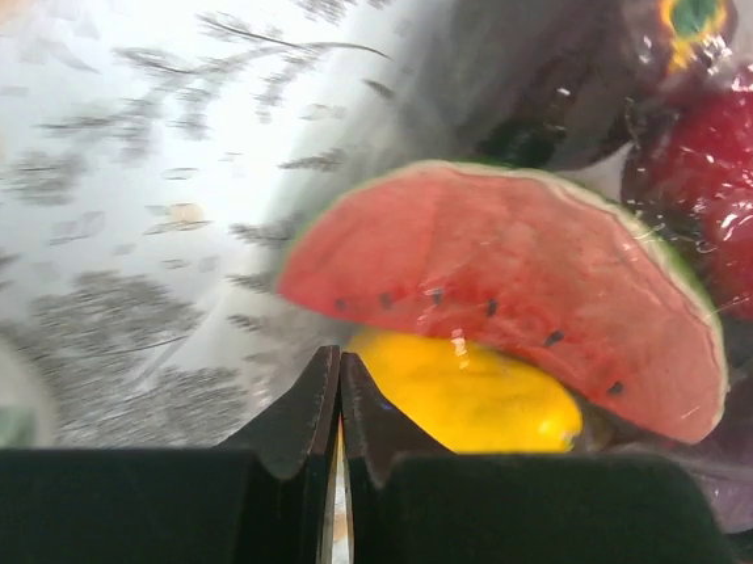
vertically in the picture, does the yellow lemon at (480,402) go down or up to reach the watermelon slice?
Up.
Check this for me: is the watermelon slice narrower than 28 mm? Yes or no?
No.
